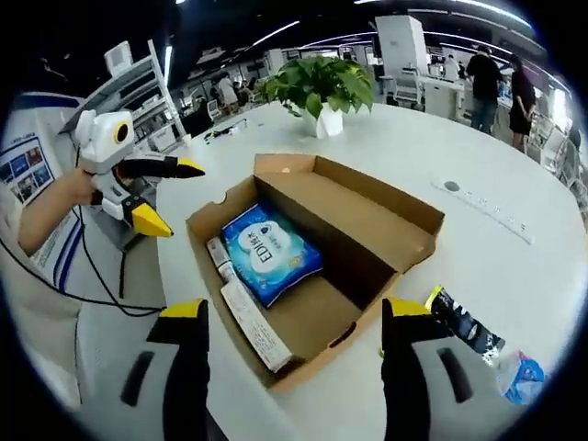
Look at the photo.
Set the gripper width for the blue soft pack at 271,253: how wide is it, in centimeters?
Best guess: 10.4 centimeters.
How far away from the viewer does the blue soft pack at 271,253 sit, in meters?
I'd estimate 0.278 meters.
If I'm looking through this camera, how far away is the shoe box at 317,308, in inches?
I'd estimate 9.1 inches.
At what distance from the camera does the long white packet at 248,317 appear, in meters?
0.180 meters from the camera.
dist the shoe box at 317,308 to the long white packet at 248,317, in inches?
Straight line: 3.7 inches.
